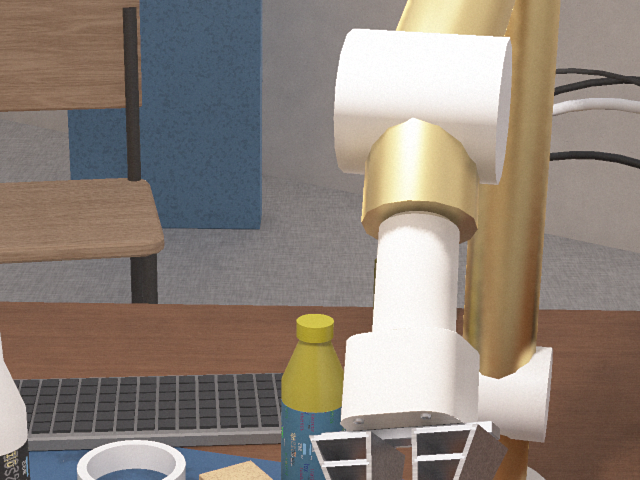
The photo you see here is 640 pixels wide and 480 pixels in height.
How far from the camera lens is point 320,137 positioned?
4417 millimetres

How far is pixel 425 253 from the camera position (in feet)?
2.23

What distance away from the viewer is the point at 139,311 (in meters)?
1.58

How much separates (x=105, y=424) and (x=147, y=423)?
38 mm

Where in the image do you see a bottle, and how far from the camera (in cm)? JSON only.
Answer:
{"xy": [310, 397], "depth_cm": 111.4}

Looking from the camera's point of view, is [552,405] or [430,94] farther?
[552,405]

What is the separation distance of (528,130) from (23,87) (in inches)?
76.84

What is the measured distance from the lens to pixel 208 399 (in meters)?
1.33

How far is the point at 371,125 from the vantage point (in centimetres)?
70.8

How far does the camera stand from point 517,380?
1082 millimetres

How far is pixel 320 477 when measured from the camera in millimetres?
1138

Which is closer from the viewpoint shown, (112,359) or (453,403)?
(453,403)

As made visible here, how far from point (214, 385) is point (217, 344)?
14.2 centimetres

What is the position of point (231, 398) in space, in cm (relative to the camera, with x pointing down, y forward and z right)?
(15.2, 133.5, -8.5)

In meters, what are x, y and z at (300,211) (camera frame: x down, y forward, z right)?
(-0.086, 4.215, -0.059)

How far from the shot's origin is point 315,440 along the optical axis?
66.2 centimetres

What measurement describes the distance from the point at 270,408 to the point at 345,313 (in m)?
0.29
